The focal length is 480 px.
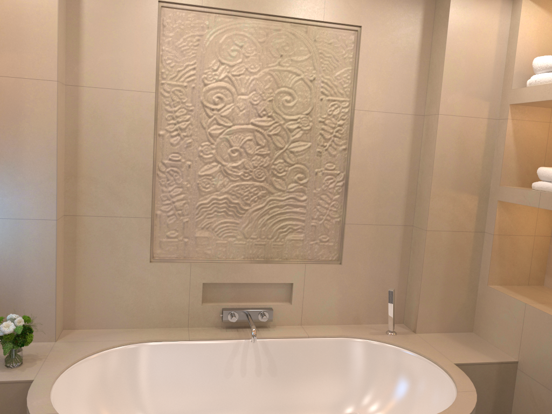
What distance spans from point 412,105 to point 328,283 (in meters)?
1.12

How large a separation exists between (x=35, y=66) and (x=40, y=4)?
27 cm

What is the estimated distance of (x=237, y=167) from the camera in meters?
2.57

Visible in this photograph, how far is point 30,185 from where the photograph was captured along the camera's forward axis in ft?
7.24

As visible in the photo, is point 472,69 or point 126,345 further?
point 472,69

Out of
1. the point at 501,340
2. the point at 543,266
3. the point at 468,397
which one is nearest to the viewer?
the point at 468,397

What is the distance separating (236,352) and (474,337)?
1.36m

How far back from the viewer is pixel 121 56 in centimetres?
235

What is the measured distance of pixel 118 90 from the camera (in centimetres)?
237

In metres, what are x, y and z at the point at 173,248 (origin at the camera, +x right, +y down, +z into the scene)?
(-0.55, 0.22, 2.56)

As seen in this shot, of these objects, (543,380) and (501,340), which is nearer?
(543,380)

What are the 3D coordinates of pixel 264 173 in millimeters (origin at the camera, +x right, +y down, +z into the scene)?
(-60, -181, 2612)

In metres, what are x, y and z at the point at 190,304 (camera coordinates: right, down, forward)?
(-0.47, 0.53, 2.59)

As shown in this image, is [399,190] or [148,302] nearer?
[148,302]

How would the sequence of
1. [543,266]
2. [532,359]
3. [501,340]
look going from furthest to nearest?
[543,266]
[501,340]
[532,359]

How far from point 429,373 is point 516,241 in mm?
930

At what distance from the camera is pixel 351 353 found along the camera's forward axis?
2.62 meters

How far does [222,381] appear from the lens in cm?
245

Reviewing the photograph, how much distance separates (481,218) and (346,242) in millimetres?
781

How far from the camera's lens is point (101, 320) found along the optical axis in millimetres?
2505

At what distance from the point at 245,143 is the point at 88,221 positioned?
903mm

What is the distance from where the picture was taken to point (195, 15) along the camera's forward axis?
7.95 ft

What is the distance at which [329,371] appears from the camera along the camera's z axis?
8.48 ft
